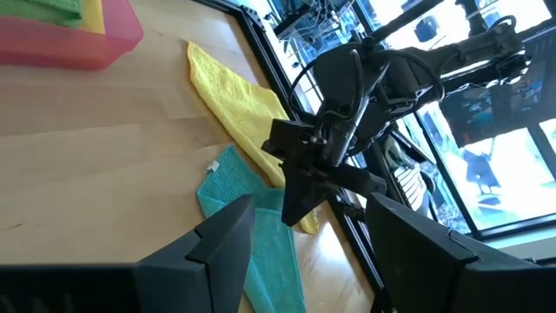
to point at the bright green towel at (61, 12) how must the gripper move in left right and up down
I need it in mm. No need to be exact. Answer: About 207 millimetres left and 94 millimetres up.
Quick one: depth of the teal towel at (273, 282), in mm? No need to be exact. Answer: The depth is 386 millimetres.
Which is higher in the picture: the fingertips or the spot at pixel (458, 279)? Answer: The fingertips are higher in the picture.
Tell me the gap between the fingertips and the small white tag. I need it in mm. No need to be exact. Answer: The gap is 306 millimetres.
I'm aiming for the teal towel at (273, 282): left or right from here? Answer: Left.
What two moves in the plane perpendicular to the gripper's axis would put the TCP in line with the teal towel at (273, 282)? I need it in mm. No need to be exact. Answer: The gripper should go 21 millimetres left and 236 millimetres down.
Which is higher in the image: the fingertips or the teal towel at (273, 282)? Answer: The fingertips are higher in the image.
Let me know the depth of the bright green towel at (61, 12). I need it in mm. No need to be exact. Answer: Looks like 249 millimetres.
